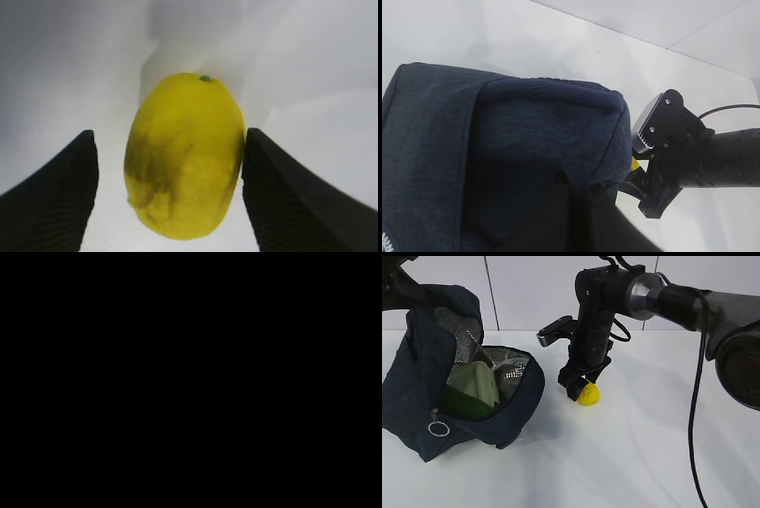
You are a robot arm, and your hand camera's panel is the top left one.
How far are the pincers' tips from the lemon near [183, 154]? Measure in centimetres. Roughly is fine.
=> 2 centimetres
